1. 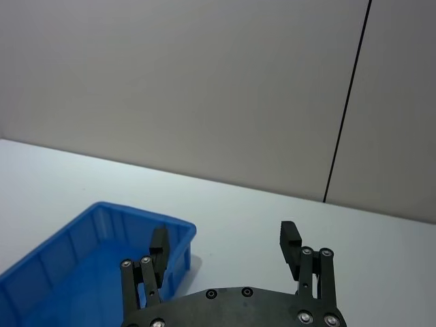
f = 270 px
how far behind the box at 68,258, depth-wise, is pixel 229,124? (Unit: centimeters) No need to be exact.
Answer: 19
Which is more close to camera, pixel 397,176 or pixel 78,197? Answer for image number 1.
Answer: pixel 397,176
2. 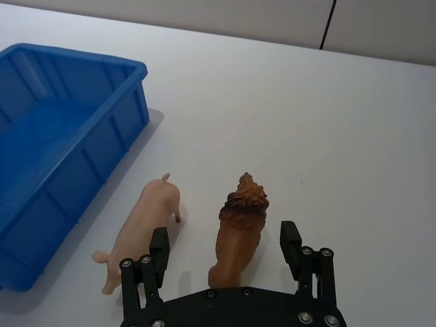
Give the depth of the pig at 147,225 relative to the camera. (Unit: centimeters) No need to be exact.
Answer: 19
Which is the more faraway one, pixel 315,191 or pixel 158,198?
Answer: pixel 315,191
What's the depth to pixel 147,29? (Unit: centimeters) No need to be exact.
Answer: 50
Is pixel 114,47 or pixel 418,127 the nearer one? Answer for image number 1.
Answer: pixel 418,127
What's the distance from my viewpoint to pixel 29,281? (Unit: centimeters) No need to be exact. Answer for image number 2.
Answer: 21
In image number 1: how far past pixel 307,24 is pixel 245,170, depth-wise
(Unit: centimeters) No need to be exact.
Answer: 16
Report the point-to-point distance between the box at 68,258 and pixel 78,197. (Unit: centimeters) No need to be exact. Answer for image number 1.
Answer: 21
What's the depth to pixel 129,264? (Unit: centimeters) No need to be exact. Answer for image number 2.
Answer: 14
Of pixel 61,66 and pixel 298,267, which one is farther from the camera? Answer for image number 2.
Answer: pixel 61,66
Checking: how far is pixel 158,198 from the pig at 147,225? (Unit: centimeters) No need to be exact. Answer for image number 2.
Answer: 2
